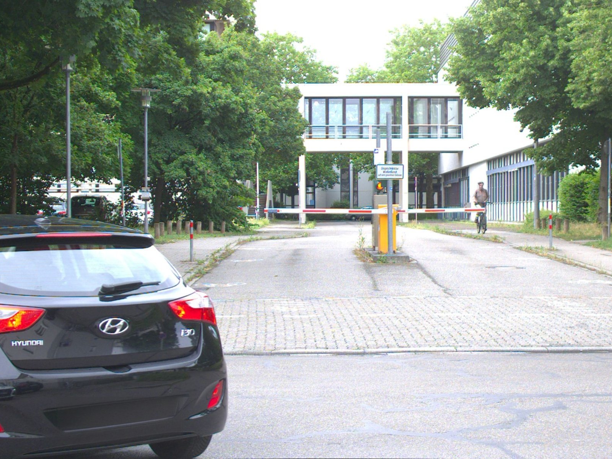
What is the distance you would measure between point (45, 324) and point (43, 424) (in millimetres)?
488

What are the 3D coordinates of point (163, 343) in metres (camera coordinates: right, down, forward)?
(-0.73, 0.58, 6.68)

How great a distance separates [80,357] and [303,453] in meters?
2.13

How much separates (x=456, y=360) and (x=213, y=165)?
3370cm

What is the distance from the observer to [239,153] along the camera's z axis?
4826 cm

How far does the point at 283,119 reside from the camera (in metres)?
56.9

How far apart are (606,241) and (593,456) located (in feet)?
90.7

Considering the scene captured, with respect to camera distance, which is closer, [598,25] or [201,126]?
[598,25]

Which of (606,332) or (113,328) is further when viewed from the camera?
(606,332)

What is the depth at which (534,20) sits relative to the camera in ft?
136

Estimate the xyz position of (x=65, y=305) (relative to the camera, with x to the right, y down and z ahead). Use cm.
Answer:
(-120, 37, 655)

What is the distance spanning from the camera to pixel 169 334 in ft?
21.7

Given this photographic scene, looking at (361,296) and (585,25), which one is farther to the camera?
(585,25)

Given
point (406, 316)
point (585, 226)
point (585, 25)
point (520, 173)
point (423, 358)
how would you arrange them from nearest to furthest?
point (423, 358), point (406, 316), point (585, 25), point (585, 226), point (520, 173)

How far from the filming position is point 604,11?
3406 cm

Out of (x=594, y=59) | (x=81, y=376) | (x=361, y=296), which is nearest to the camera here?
(x=81, y=376)

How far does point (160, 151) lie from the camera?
47554 mm

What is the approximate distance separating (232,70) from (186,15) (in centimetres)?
2292

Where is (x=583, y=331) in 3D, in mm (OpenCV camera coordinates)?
(3340, 1223, 15720)

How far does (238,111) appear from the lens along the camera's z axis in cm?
4770

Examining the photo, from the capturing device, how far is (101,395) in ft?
21.3

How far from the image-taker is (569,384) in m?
11.4

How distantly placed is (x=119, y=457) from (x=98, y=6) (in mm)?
15141
